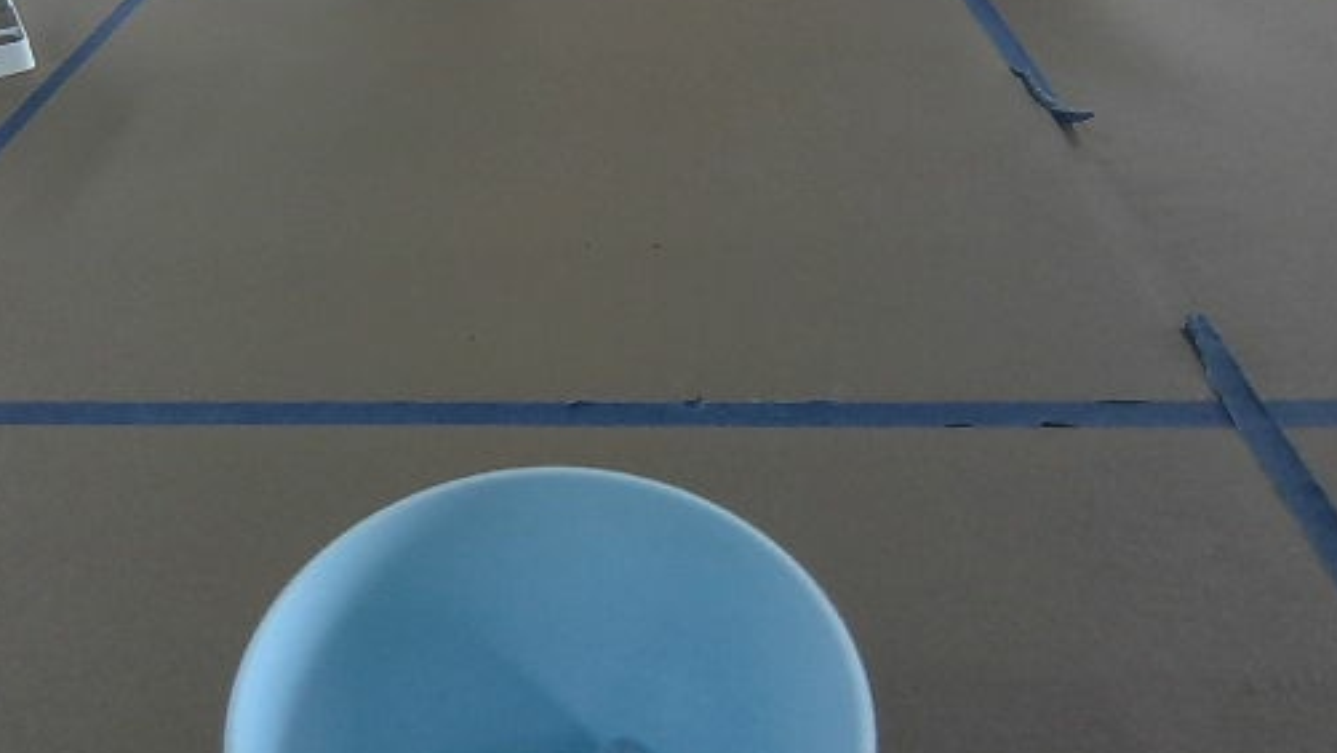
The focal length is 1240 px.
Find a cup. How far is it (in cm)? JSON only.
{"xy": [551, 695], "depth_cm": 19.3}
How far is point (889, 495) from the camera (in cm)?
29.1
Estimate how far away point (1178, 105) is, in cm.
44.6
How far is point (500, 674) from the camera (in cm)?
19.0
